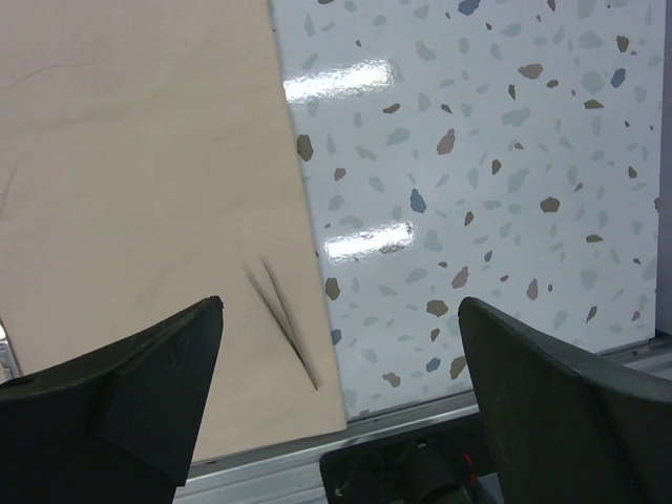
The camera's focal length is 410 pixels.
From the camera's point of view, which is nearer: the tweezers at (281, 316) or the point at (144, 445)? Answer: Going with the point at (144, 445).
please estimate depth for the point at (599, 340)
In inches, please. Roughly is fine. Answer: 16 in from the camera.
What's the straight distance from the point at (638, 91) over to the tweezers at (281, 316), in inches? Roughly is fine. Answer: That's roughly 14 in.
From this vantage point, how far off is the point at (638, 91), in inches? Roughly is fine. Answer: Roughly 14 in from the viewpoint.
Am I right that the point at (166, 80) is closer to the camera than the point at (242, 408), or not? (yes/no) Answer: Yes
